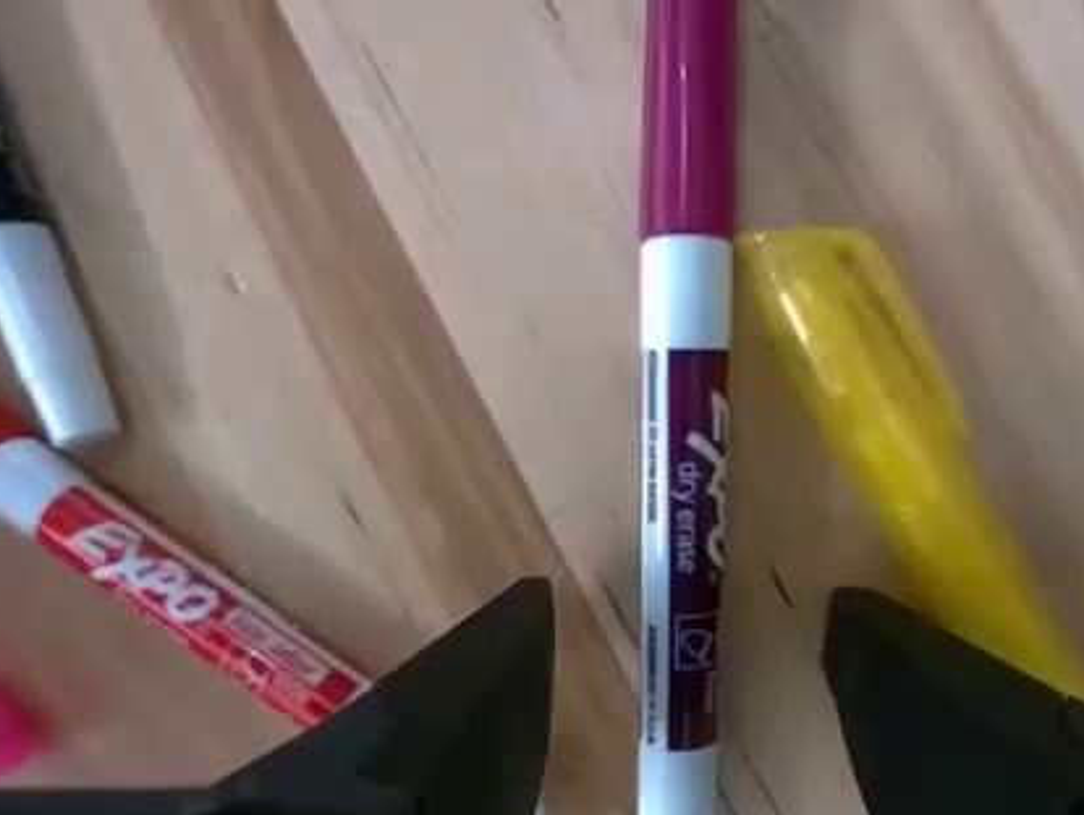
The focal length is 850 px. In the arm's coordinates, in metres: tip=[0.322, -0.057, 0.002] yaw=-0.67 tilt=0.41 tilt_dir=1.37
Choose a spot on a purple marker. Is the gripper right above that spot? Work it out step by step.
Purple marker: pixel (676, 444)
Spot straight below the gripper: (713, 627)
Gap right in the image ~ -0.003 m
Gap up in the image ~ 0.023 m
Image right, in the arm's axes = (cos(yaw), sin(yaw)) = (cos(-0.67), sin(-0.67)) = (0.784, -0.621)
Image up, in the arm's axes = (-sin(yaw), cos(yaw)) = (0.621, 0.784)
Move = gap right * image right + gap up * image up = -0.003 * (0.784, -0.621) + 0.023 * (0.621, 0.784) = (0.012, 0.020) m
Target = tip + move = (0.322, -0.057) + (0.012, 0.020) = (0.334, -0.037) m
Distance to move = sqrt(0.012**2 + 0.020**2) = 0.023 m
Lined up (within 0.02 m)? 0.023 >= 0.02, so no
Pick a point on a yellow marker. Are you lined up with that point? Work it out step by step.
Yellow marker: pixel (891, 444)
Spot straight below the gripper: (713, 627)
Gap right in the image ~ 0.021 m
Gap up in the image ~ 0.023 m
Image right, in the arm's axes = (cos(yaw), sin(yaw)) = (cos(-0.67), sin(-0.67)) = (0.784, -0.621)
Image up, in the arm's axes = (-sin(yaw), cos(yaw)) = (0.621, 0.784)
Move = gap right * image right + gap up * image up = 0.021 * (0.784, -0.621) + 0.023 * (0.621, 0.784) = (0.031, 0.005) m
Target = tip + move = (0.322, -0.057) + (0.031, 0.005) = (0.353, -0.052) m
Distance to move = sqrt(0.031**2 + 0.005**2) = 0.031 m
Lined up (within 0.02 m)? 0.031 >= 0.02, so no
